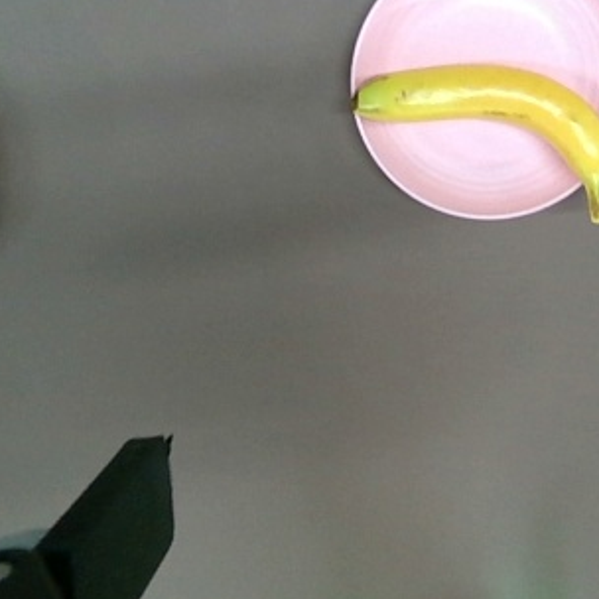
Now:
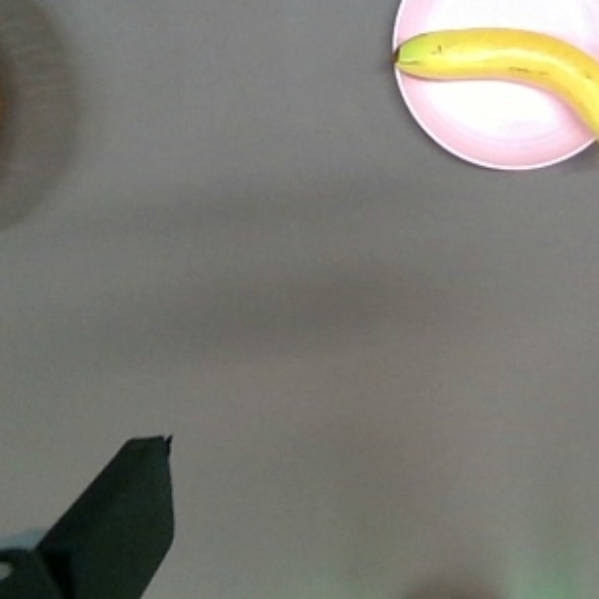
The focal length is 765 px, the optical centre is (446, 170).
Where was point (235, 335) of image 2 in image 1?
[197, 396]
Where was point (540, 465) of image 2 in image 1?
[530, 511]
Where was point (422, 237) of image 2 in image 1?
[394, 287]
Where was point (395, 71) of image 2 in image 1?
[354, 114]
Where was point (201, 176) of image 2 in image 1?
[146, 232]
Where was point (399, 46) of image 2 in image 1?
[357, 88]
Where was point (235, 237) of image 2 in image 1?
[189, 295]
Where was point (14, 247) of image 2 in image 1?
out of view
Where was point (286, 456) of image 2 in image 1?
[261, 513]
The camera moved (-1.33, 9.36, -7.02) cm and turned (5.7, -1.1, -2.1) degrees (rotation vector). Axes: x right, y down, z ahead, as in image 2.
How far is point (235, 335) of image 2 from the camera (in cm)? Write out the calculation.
Same point in image 1: (197, 396)
Lens distortion: small
With the camera's turn undone = (197, 396) rotated by (-5.7, 1.1, 2.1) degrees = (195, 470)
Parallax in y = 470 − 335 = 135 px
Pixels from centre = 470 − 170 = 300 px
Depth = (focal length × move down − pixels from centre × move ahead) / parallax = (765 × 9.36 − 300 × (-7.02)) / 135 = (7160.4 − (-2106)) / 135 = 9266.4 / 135 = 68.6 cm
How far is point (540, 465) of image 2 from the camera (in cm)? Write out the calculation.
Same point in image 1: (530, 511)
Lens distortion: small
With the camera's turn undone = (530, 511) rotated by (-5.7, 1.1, 2.1) degrees = (535, 611)
Parallax in y = 611 − 465 = 146 px
Pixels from centre = 611 − 170 = 441 px
Depth = (focal length × move down − pixels from centre × move ahead) / parallax = (765 × 9.36 − 441 × (-7.02)) / 146 = (7160.4 − (-3095.82)) / 146 = 10256.22 / 146 = 70.2 cm
